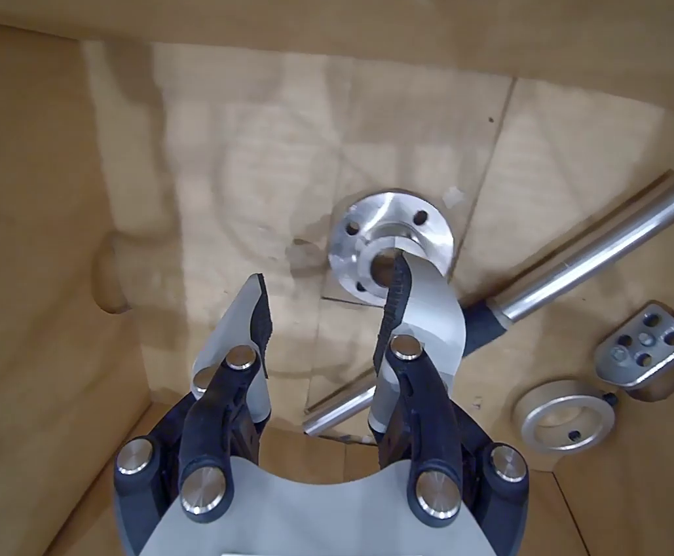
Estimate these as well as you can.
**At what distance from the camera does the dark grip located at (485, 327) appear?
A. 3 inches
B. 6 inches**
B

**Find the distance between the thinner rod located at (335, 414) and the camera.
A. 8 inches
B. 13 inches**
A

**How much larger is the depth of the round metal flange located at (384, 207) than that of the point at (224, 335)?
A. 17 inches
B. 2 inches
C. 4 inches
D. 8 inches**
B

